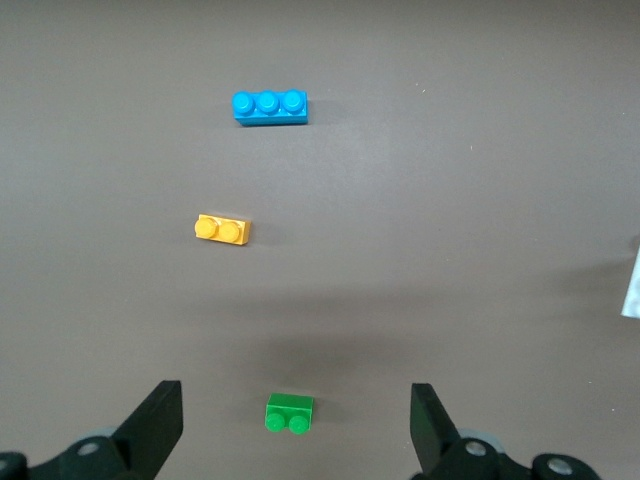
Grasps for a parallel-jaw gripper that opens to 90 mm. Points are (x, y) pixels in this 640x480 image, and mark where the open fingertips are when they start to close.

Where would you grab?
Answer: [[264, 409], [315, 413]]

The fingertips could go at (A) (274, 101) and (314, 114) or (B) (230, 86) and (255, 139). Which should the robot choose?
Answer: B

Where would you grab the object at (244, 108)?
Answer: [[271, 88], [272, 128]]

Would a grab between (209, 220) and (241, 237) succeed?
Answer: No

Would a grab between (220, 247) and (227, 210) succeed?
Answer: Yes

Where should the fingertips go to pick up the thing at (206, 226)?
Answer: [[222, 247], [227, 211]]

